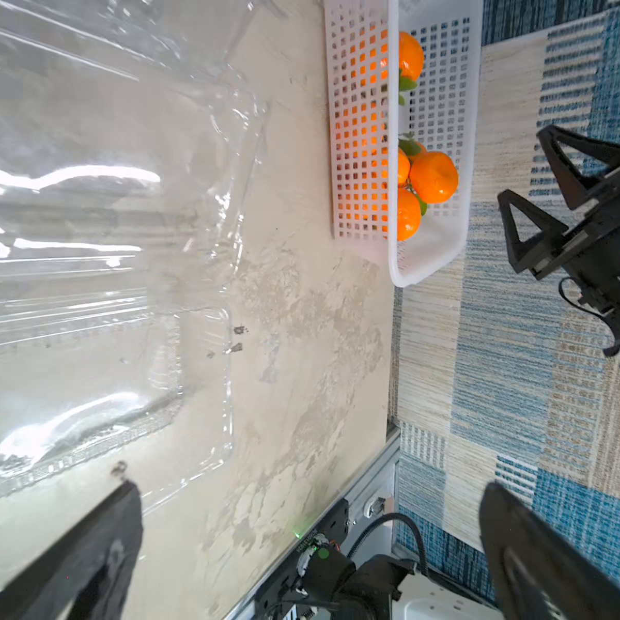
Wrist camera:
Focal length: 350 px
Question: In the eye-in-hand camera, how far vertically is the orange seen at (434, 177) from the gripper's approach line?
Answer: 2.0 centimetres up

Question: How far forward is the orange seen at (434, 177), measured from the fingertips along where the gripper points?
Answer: ~40.2 centimetres

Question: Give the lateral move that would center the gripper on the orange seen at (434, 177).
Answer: 15.6 centimetres right

